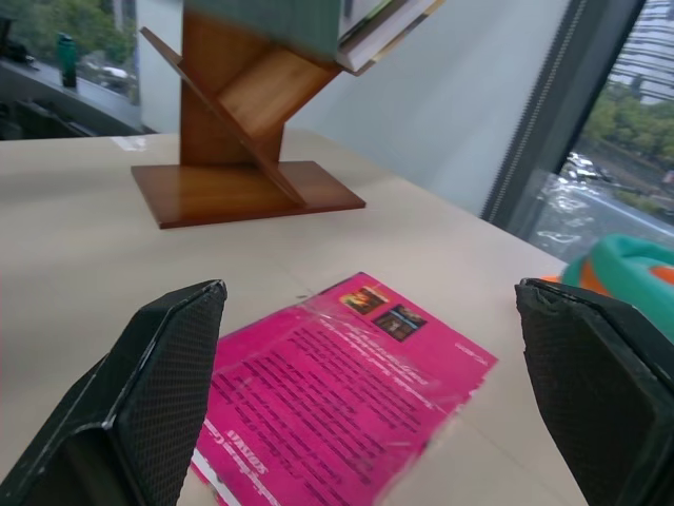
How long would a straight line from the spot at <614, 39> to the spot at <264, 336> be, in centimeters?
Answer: roughly 91.2 cm
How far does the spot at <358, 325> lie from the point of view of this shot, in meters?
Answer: roughly 0.349 m
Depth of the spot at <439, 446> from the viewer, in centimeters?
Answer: roughly 27.4 cm
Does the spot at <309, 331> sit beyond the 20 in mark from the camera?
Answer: no
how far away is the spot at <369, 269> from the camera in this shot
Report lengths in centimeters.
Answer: roughly 45.6 cm
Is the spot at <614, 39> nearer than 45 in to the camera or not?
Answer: yes
